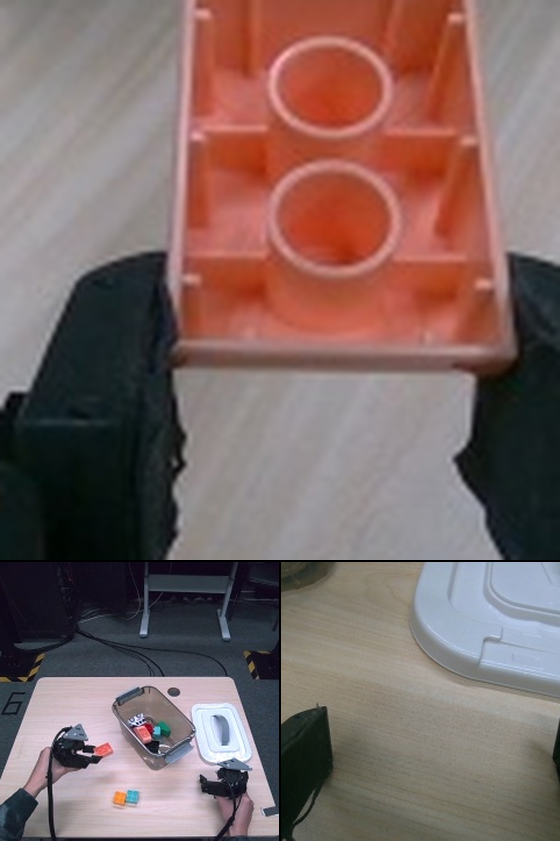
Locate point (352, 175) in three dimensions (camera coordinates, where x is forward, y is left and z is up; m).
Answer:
(0.098, -0.007, 0.010)

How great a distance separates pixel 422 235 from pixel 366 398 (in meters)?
0.09

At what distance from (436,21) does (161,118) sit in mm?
106

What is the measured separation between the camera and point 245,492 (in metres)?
0.18

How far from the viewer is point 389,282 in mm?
100

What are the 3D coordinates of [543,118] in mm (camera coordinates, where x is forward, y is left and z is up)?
(224, -57, 35)

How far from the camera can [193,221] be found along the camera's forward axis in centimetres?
10.8

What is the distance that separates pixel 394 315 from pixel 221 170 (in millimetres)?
28

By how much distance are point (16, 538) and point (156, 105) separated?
16.1cm

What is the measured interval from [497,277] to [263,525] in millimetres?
100

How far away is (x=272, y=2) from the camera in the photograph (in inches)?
4.65

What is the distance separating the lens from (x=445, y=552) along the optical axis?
18.4cm

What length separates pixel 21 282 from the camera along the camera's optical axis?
0.20 metres

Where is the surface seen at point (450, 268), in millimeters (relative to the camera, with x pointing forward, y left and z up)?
(99, -16, 1)

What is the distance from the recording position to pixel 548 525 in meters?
0.09

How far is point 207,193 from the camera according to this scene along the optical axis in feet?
0.36

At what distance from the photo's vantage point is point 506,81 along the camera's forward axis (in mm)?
227
